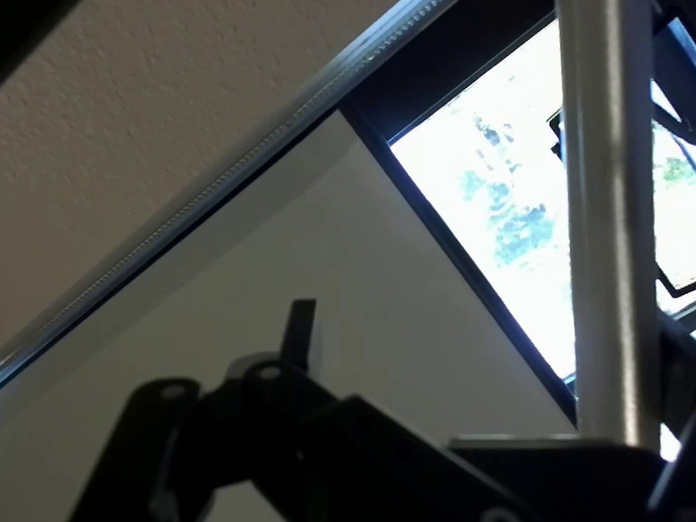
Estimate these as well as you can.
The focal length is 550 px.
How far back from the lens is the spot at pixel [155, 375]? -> About 639 mm.
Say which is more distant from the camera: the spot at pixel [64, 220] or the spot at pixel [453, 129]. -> The spot at pixel [453, 129].
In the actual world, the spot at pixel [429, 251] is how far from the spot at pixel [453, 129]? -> About 163 mm.
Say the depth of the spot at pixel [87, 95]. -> About 495 mm.
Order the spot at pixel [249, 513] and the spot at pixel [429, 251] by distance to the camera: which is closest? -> The spot at pixel [429, 251].
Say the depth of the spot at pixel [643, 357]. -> About 134 mm.
